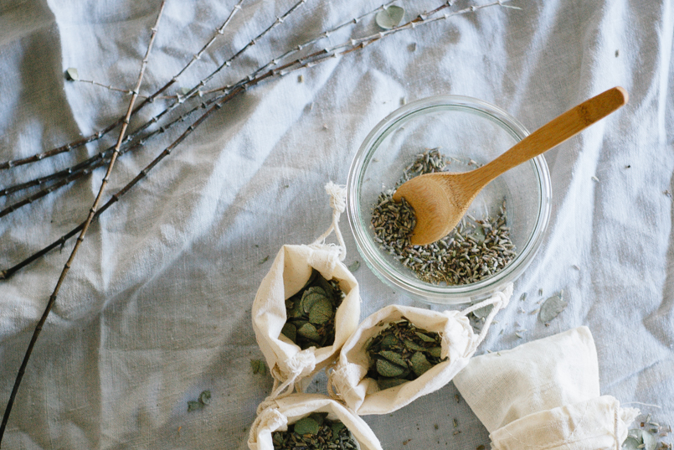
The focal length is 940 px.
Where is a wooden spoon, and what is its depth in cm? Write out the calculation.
Location: (463, 187)
Endpoints: (410, 238), (625, 91)
Size in pixels = sqrt((625 - 410)^2 + (238 - 91)^2) = 260 px
Real size: about 15.4 cm
Depth = focal length * real size / size in pixels = 940 * 15.4 / 260 = 55.7 cm
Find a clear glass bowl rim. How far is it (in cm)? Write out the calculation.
Location: (432, 287)
Endpoints: (420, 98), (469, 302)
Size in pixels = sqrt((469 - 420)^2 + (302 - 98)^2) = 210 px
Real size: about 13.0 cm
Depth = focal length * real size / size in pixels = 940 * 13.0 / 210 = 58.2 cm
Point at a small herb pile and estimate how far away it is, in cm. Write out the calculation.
Location: (447, 251)
Endpoints: (378, 199), (501, 269)
Size in pixels = sqrt((501 - 378)^2 + (269 - 199)^2) = 142 px
Real size: about 9.0 cm
Depth = focal length * real size / size in pixels = 940 * 9.0 / 142 = 59.6 cm
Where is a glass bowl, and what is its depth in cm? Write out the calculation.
Location: (468, 151)
Endpoints: (362, 145), (544, 231)
Size in pixels = sqrt((544 - 362)^2 + (231 - 145)^2) = 201 px
Real size: about 13.0 cm
Depth = focal length * real size / size in pixels = 940 * 13.0 / 201 = 60.8 cm
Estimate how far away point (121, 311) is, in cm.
61.2
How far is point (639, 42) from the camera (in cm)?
63.5
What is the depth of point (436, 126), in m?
0.61
